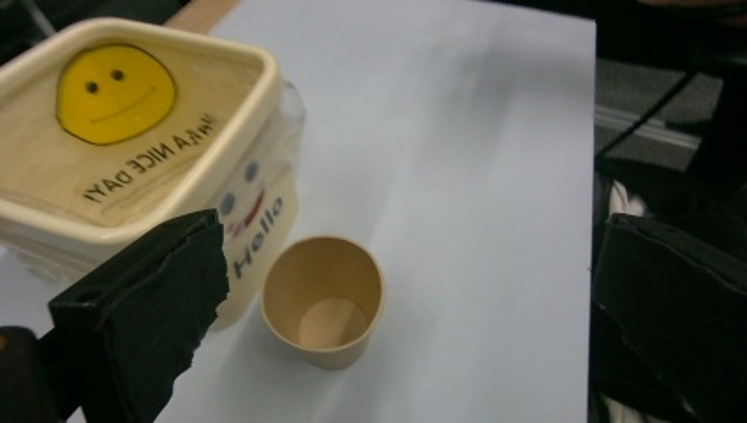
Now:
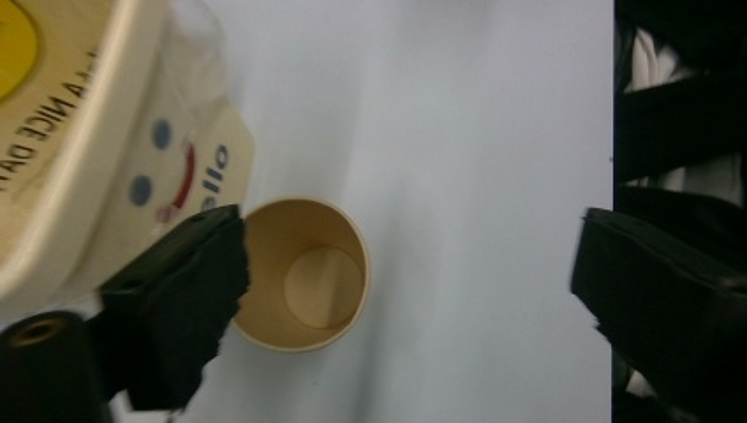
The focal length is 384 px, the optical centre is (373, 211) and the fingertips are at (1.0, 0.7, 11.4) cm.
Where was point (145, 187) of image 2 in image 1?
[230, 203]
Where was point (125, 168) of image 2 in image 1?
[226, 184]
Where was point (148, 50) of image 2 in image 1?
[265, 114]
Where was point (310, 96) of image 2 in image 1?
[350, 183]
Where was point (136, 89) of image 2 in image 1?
[251, 134]
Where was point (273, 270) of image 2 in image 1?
[295, 305]
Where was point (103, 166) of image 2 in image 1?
[218, 174]
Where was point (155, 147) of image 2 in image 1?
[245, 178]
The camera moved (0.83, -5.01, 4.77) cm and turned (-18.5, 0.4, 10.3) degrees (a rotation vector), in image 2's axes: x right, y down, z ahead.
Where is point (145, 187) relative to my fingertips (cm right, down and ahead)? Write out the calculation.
Match in image 1: (230, 203)
Lens distortion: small
Without the rotation = (230, 203) rotated by (18.5, -0.4, -10.3) degrees = (209, 102)
Disparity in y = 102 - 187 = -85 px
Pixels from centre = 102 - 211 = -109 px
Depth = (focal length * move down - pixels from centre * move ahead) / disparity = (384 * (-5.01) - (-109) * 4.77) / (-85) = (-1923.84 - (-519.93)) / (-85) = -1403.91 / (-85) = 16.5 cm
Right of the camera = (x - centre x) * depth / focal length = (145 - 373) * 16.5 / 384 = -9.8 cm
Down from the camera = (y - centre y) * depth / focal length = (187 - 211) * 16.5 / 384 = -1.0 cm
From the fingertips = (right, down, depth) - fingertips = (-9.8, -1.0, 16.5) - (1.0, 0.7, 11.4) = (-10.8, -1.7, 5.1) cm
Would closing now pinch that exact spot? no
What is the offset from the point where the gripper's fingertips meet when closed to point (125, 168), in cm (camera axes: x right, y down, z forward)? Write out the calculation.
Match in image 1: (226, 184)
Lens distortion: small
Without the rotation = (226, 184) rotated by (18.5, -0.4, -10.3) degrees = (199, 82)
Disparity in y = 82 - 168 = -86 px
Pixels from centre = 82 - 211 = -129 px
Depth = (focal length * move down - pixels from centre * move ahead) / disparity = (384 * (-5.01) - (-129) * 4.77) / (-86) = (-1923.84 - (-615.33)) / (-86) = -1308.51 / (-86) = 15.2 cm
Right of the camera = (x - centre x) * depth / focal length = (125 - 373) * 15.2 / 384 = -9.8 cm
Down from the camera = (y - centre y) * depth / focal length = (168 - 211) * 15.2 / 384 = -1.7 cm
From the fingertips = (right, down, depth) - fingertips = (-9.8, -1.7, 15.2) - (1.0, 0.7, 11.4) = (-10.8, -2.4, 3.8) cm
Would closing now pinch that exact spot? no
